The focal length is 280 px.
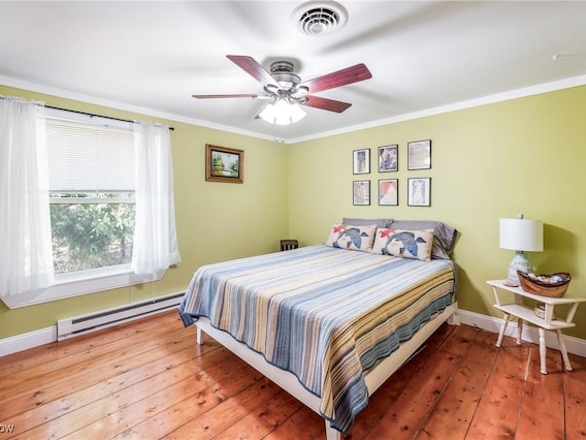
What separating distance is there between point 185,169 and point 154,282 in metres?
1.39

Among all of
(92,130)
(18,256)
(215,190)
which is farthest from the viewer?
(215,190)

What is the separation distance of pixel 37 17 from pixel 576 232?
4175 millimetres

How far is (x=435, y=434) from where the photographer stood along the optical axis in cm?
160

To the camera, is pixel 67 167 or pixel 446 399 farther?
pixel 67 167

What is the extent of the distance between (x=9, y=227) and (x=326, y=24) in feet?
9.37

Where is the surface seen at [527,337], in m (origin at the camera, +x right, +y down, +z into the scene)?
(2.18, 1.09, 2.69)

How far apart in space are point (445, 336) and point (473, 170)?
1.70 m

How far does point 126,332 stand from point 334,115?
3.28 meters

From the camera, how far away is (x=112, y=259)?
304 cm

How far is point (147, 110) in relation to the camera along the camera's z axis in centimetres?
313

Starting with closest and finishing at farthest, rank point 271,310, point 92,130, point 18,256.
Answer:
point 271,310 → point 18,256 → point 92,130

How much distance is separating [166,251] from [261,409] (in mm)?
2081

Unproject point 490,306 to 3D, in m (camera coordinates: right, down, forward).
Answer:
(2.01, 0.88, 2.93)

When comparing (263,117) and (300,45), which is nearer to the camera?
(300,45)

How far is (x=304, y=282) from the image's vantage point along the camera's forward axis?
84.8 inches

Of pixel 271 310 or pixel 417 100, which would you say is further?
pixel 417 100

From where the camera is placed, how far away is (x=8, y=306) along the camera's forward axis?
7.77 feet

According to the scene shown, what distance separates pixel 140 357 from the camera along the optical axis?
2369 mm

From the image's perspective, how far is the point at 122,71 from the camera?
7.42 ft

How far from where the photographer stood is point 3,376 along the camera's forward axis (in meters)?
2.07

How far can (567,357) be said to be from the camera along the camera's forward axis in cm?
230

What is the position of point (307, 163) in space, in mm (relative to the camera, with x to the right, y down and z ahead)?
(232, -890, 4491)
